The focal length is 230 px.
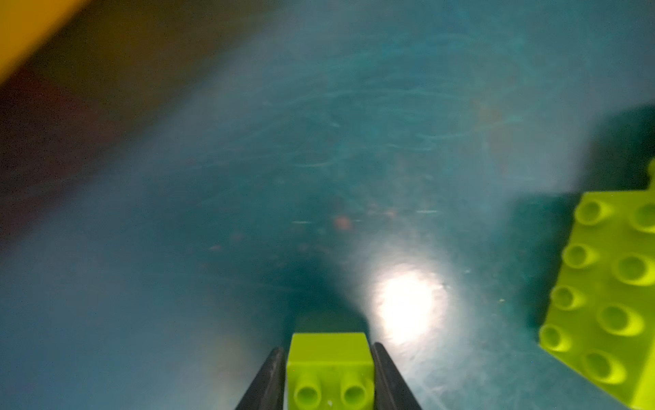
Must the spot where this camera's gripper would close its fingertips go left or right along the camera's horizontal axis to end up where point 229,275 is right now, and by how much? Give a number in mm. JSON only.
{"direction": "left", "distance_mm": 40}

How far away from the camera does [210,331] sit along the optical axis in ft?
0.325

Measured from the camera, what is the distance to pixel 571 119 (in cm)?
9.0

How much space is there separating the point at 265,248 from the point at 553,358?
0.444ft

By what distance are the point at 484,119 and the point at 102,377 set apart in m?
0.192

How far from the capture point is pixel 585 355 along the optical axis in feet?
0.267

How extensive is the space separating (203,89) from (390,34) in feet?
0.241

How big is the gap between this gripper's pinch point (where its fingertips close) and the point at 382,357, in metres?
0.025

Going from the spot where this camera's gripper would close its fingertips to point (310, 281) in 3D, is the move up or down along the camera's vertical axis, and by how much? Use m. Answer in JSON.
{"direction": "up", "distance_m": 0.023}

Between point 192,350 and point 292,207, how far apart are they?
0.241 ft

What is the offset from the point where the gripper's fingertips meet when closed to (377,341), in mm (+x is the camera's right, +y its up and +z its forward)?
(23, -2, 4)

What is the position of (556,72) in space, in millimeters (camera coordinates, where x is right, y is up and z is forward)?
(90, 51, 88)

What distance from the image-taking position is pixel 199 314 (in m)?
0.098

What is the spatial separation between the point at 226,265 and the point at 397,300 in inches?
2.89

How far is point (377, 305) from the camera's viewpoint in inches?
3.85

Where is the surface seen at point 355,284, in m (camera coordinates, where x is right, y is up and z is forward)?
(0.013, -0.028, 0.097)

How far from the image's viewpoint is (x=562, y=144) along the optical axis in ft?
0.300

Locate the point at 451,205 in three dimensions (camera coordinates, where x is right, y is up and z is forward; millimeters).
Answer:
(52, 3, 94)

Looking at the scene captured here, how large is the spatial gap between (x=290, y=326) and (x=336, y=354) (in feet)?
0.087

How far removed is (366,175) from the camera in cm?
9.2

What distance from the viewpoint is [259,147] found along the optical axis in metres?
0.090

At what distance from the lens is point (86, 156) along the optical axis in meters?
0.090
